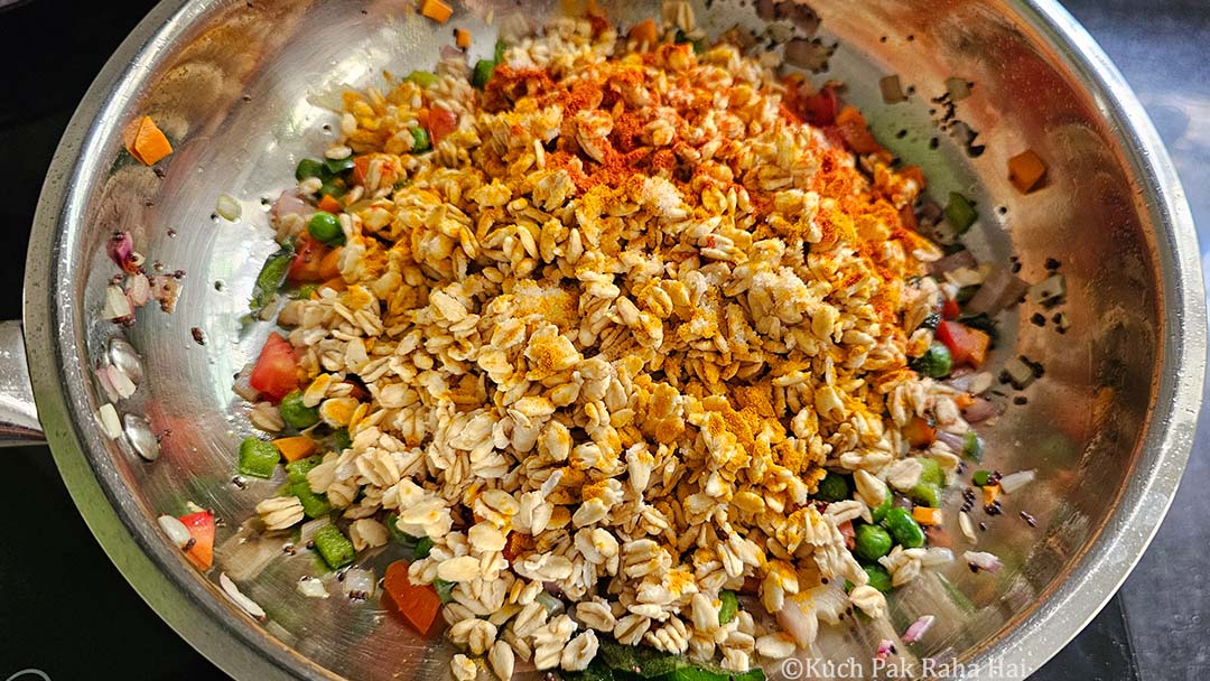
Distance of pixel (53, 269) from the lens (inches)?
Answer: ~8.5 inches
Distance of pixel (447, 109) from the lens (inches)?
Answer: ~10.8 inches
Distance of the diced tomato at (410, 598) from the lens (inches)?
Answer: ~9.1 inches
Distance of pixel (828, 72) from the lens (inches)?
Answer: ~11.6 inches
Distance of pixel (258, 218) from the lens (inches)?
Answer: ~10.5 inches
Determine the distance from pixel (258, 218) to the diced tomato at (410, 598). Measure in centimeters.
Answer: ~10.1 centimeters
